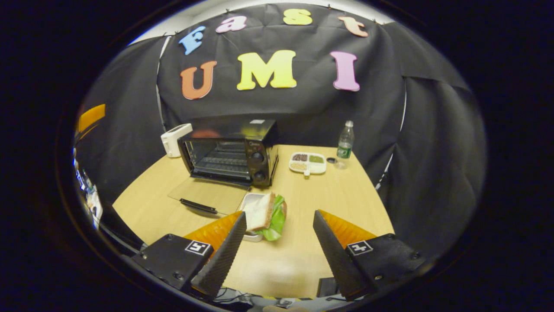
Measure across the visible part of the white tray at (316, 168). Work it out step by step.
True span ≈ 15.6 cm
Opposite edges: (288, 164), (326, 164)
Apparent span = 326 − 288 = 38 px
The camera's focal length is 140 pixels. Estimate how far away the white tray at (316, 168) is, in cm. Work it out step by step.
Distance = focal length × true span / apparent span = 140 × 15.6 / 38 = 57.5 cm
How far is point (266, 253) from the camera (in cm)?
24.0
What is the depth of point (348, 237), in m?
0.084
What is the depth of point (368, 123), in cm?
65.3
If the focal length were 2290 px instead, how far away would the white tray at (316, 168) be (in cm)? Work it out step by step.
Distance = focal length × true span / apparent span = 2290 × 15.6 / 38 = 940.1 cm
